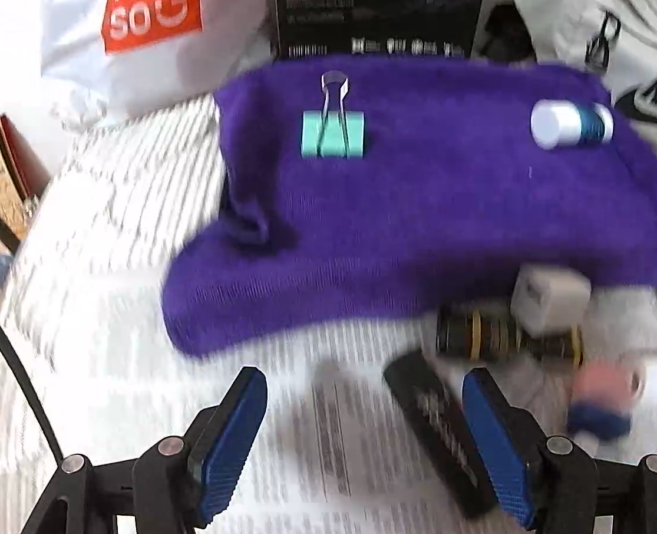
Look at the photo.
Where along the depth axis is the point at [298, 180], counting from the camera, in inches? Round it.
9 inches
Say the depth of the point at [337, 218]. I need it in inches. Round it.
8 inches
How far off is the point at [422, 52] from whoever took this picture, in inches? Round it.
13 inches
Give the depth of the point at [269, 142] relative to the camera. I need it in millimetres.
237 millimetres
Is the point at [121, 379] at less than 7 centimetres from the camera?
no
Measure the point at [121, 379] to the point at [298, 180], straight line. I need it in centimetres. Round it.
16 centimetres
